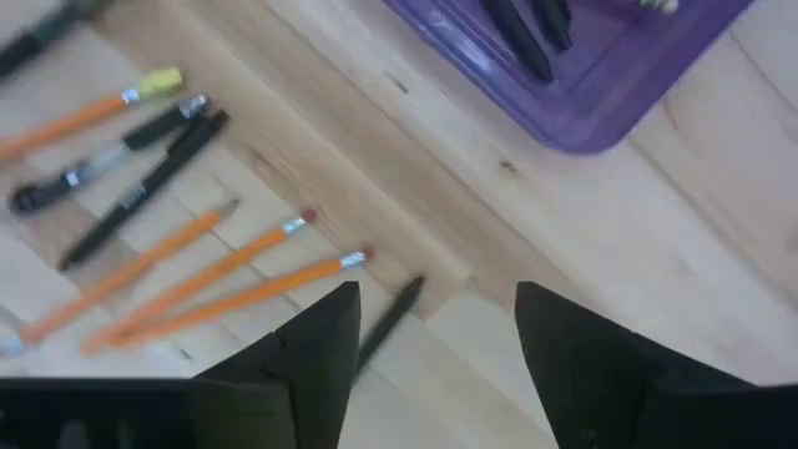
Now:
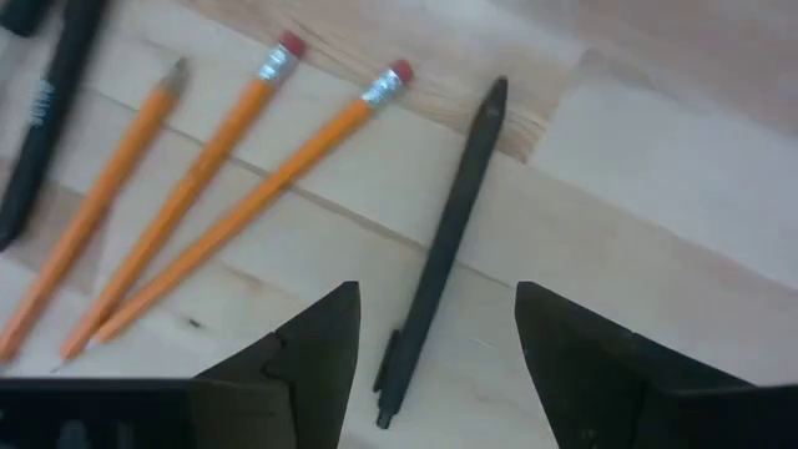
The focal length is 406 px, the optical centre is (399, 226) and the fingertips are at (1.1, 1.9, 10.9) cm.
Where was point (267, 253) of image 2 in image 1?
[252, 326]
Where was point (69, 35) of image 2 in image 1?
[167, 164]
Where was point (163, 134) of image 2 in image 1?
[206, 235]
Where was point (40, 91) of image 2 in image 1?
[134, 188]
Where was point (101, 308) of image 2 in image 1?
[120, 328]
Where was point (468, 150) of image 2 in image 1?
[392, 306]
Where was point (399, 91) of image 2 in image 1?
[363, 262]
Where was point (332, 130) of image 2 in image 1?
[317, 271]
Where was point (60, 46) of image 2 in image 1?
[159, 168]
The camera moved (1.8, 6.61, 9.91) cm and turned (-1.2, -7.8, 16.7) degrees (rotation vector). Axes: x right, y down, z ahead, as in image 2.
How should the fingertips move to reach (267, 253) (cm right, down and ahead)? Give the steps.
Same point in image 1: (252, 326)
Lens distortion: small
Without the rotation = (252, 326) rotated by (1.2, 7.8, -16.7) degrees = (344, 343)
Disparity in y = 343 − 253 = 90 px
Pixels from centre = 343 − 226 = 117 px
Depth = (focal length × move down − pixels from centre × move ahead) ÷ disparity = (406 × 6.61 − 117 × 9.91) ÷ 90 = (2683.66 − 1159.47) ÷ 90 = 1524.19 ÷ 90 = 16.9 cm
Right of the camera = (x − centre x) × depth ÷ focal length = (267 − 399) × 16.9 ÷ 406 = -5.5 cm
Down from the camera = (y − centre y) × depth ÷ focal length = (253 − 226) × 16.9 ÷ 406 = 1.1 cm
Offset = (right, down, depth) − fingertips = (-5.5, 1.1, 16.9) − (1.1, 1.9, 10.9) = (-6.6, -0.8, 6.0) cm
Would closing now pinch that exact spot? no
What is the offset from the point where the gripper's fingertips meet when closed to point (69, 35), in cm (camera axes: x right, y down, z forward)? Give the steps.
Same point in image 1: (167, 164)
Lens distortion: small
Without the rotation = (167, 164) rotated by (1.2, 7.8, -16.7) degrees = (226, 217)
Disparity in y = 217 − 35 = 182 px
Pixels from centre = 217 − 226 = -9 px
Depth = (focal length × move down − pixels from centre × move ahead) ÷ disparity = (406 × 6.61 − (-9) × 9.91) ÷ 182 = (2683.66 − (-89.19)) ÷ 182 = 2772.85 ÷ 182 = 15.2 cm
Right of the camera ≈ -12.5 cm
Down from the camera ≈ -7.2 cm
Offset = (right, down, depth) − fingertips = (-12.5, -7.2, 15.2) − (1.1, 1.9, 10.9) = (-13.6, -9.1, 4.3) cm
Would closing now pinch that exact spot? no
